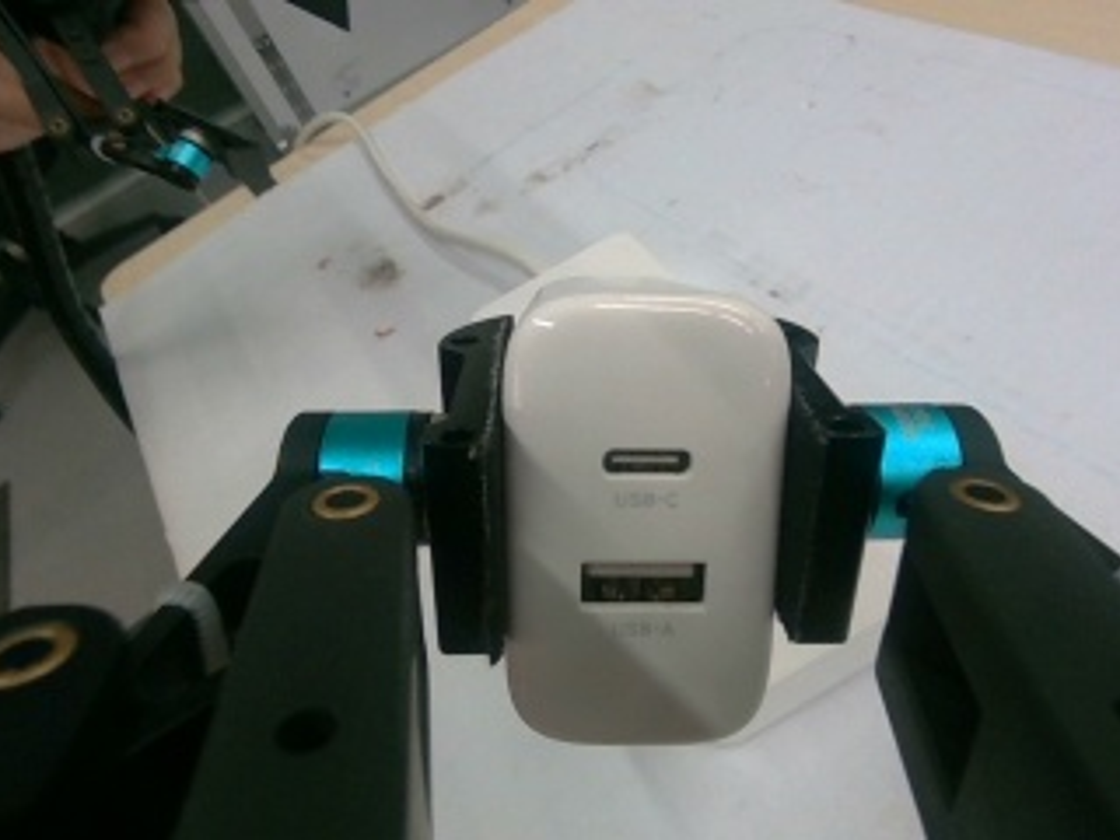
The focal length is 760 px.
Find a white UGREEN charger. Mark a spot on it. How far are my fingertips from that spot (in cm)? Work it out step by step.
Where the fingertips would meet: at (619, 463), depth ≈ 11.2 cm
White UGREEN charger: at (645, 362), depth ≈ 8.9 cm
Forward = object depth - fingertip depth = 8.9 - 11.2 = -2.3 cm
Right of the fingertips ≈ 0.1 cm
Down from the fingertips ≈ -1.3 cm
Distance = √(forward² + right² + down²) = √((-2.3)² + 0.1² + (-1.3)²) = 2.6 cm
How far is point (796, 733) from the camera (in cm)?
23.0
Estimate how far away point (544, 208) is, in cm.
44.2
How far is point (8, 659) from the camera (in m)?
0.057
